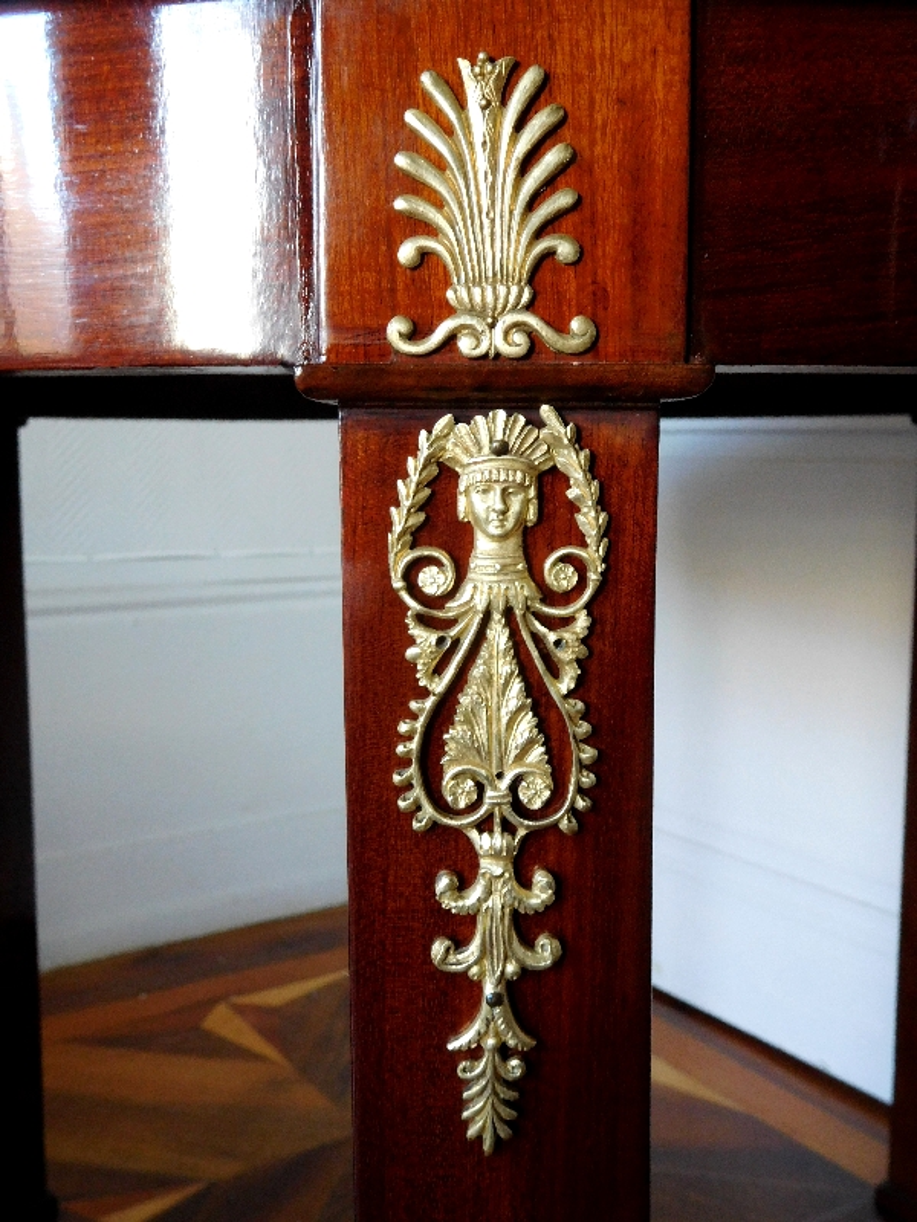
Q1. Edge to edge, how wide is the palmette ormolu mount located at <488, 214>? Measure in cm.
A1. 4.0

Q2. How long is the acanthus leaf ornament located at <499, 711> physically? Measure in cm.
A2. 17.4

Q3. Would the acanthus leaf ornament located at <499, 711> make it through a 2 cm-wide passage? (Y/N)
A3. N

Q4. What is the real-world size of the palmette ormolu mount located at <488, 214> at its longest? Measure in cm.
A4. 6.7

